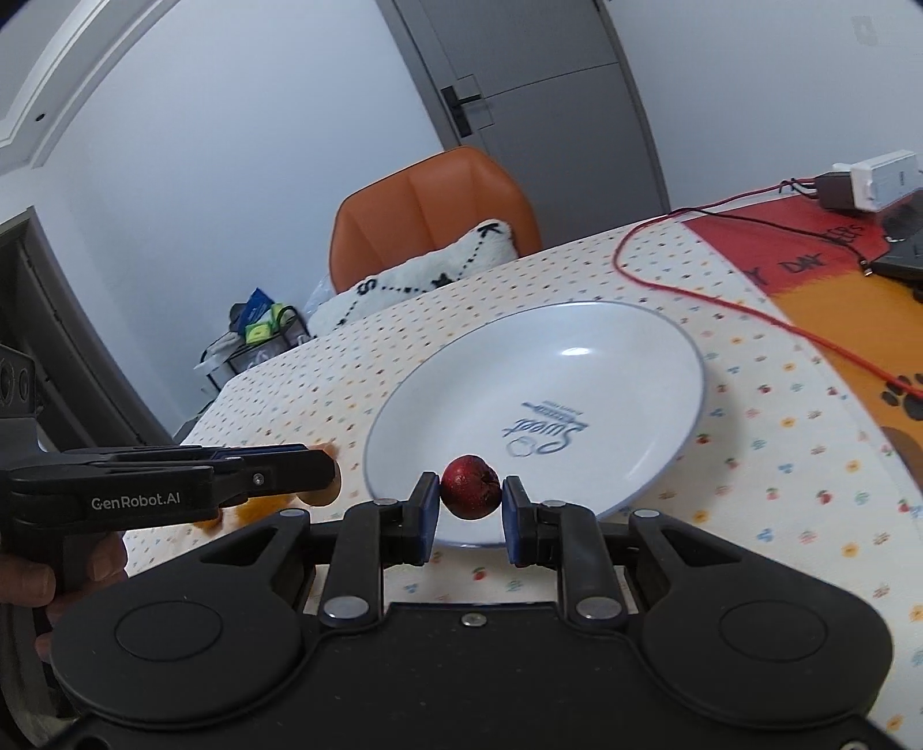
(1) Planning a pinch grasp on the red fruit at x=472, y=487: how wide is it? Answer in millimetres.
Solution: 20 mm
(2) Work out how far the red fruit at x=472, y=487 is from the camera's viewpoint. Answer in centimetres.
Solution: 12.7 cm
